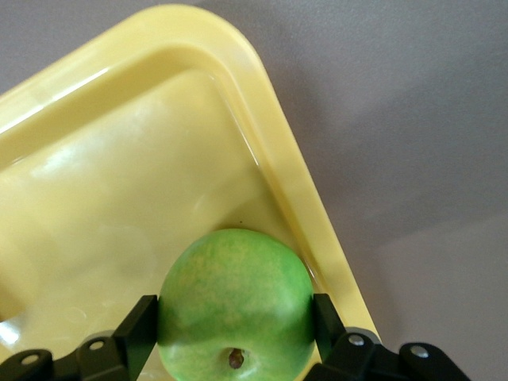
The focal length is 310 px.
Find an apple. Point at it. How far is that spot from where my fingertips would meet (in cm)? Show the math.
Where the fingertips would meet: at (235, 303), depth ≈ 16.4 cm
Apple: at (236, 306), depth ≈ 13.0 cm
Ahead = object depth - fingertip depth = 13.0 - 16.4 = -3.4 cm
Right of the fingertips ≈ 0.2 cm
Down from the fingertips ≈ -1.1 cm
Total distance = √(ahead² + right² + down²) = √((-3.4)² + 0.2² + (-1.1)²) = 3.6 cm
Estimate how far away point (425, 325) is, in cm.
21.8
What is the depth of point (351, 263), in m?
0.20
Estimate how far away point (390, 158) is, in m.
0.17
